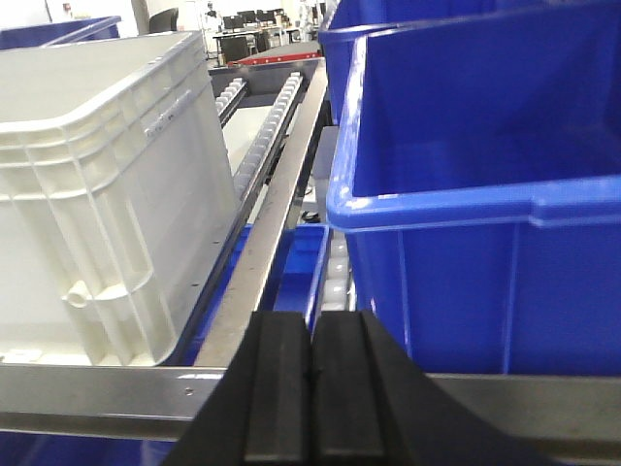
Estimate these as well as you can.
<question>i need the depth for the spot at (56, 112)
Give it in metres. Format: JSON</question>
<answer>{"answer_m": 0.600}</answer>
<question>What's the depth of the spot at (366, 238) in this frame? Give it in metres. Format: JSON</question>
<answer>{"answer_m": 0.298}</answer>
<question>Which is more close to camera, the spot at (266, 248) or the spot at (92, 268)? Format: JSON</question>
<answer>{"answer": "spot at (92, 268)"}</answer>
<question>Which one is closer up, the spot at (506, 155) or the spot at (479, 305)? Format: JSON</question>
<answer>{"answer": "spot at (479, 305)"}</answer>
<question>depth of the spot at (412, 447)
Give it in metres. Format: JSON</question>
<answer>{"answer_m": 0.067}</answer>
